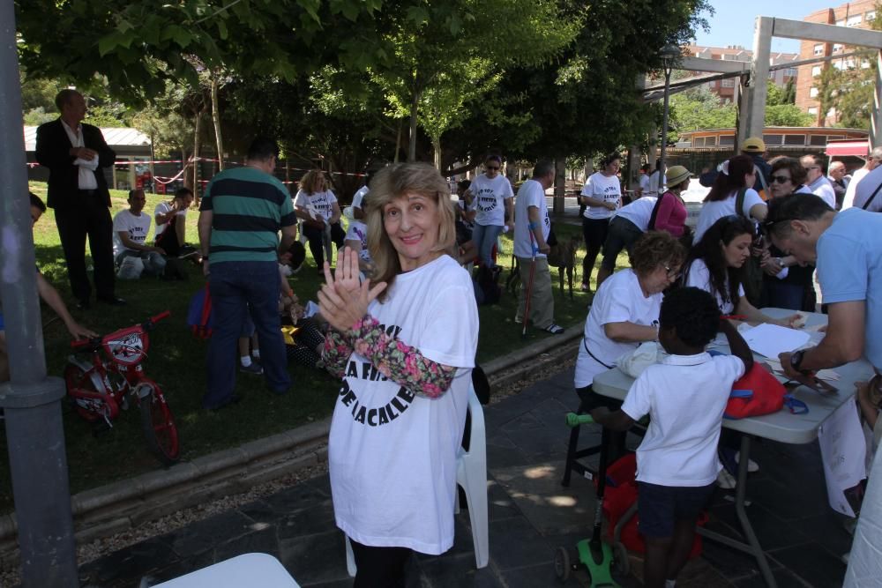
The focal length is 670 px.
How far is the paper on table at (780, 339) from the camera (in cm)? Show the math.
Opposite edges: (741, 331), (807, 345)
Real size ≈ 37.5 cm
Apparent size = sqrt((807 - 741)^2 + (345 - 331)^2) = 67 px
Depth = focal length * real size / apparent size = 670 * 37.5 / 67 = 375.0 cm
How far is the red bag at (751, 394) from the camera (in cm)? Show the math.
Opposite edges: (730, 392), (787, 392)
Real size ≈ 22.7 cm
Apparent size = 787 - 730 = 57 px
Depth = focal length * real size / apparent size = 670 * 22.7 / 57 = 266.8 cm
